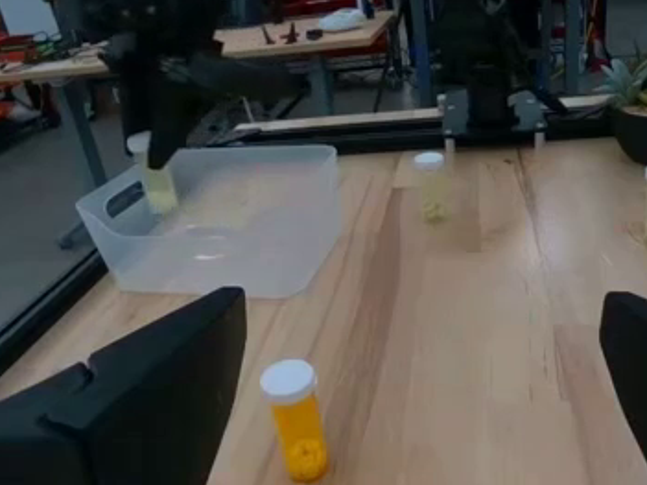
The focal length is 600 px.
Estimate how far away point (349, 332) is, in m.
0.420
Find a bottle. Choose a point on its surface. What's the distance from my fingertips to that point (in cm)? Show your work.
Where the fingertips would meet: at (438, 324), depth ≈ 11.0 cm
Bottle: at (290, 377), depth ≈ 28.7 cm
Ahead = object depth − fingertip depth = 28.7 − 11.0 = 17.7 cm
Right of the fingertips ≈ -5.5 cm
Down from the fingertips ≈ 5.6 cm
Distance = √(ahead² + right² + down²) = √(17.7² + (-5.5)² + 5.6²) = 19.4 cm
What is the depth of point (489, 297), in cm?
43.8
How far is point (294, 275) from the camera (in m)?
0.473
